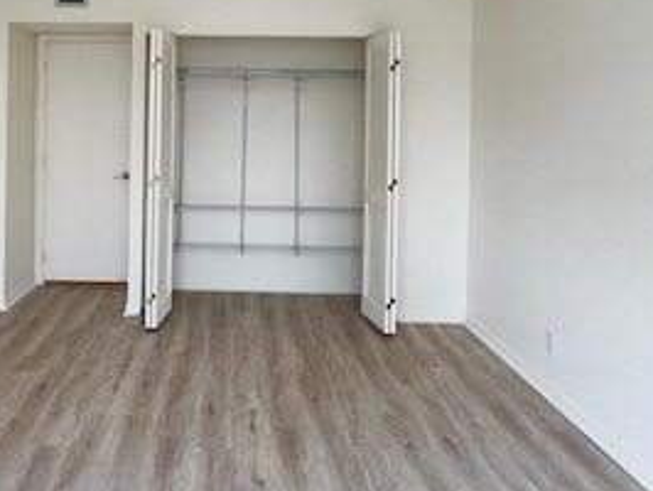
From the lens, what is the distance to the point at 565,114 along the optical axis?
11.6 ft

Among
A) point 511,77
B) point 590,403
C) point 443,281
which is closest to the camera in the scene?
point 590,403

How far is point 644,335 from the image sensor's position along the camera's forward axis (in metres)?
3.03

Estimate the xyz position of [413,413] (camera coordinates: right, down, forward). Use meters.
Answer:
(0.38, 0.77, 3.57)

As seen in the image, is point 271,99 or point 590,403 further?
point 271,99

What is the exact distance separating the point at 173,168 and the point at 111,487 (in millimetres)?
2600

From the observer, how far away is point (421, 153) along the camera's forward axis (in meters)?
4.85

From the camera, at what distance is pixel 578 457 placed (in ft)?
10.7

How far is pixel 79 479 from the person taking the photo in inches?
106

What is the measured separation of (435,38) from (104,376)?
3154 mm

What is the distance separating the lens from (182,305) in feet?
16.7

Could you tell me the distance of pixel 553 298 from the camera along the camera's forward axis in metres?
3.78

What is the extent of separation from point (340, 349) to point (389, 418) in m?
0.96

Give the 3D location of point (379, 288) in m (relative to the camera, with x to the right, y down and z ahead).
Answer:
(0.31, 0.25, 4.85)

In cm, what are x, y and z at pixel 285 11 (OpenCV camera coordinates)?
(-30, -168, 454)

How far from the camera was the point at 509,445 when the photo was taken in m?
3.32

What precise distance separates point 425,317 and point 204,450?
7.96ft

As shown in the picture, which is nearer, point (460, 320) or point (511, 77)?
point (511, 77)

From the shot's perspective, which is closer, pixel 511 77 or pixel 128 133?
pixel 511 77

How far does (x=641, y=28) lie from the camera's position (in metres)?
2.87

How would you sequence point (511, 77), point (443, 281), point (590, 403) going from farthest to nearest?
point (443, 281) > point (511, 77) > point (590, 403)

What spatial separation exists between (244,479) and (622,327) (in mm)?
1701

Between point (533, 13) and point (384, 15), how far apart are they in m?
1.18
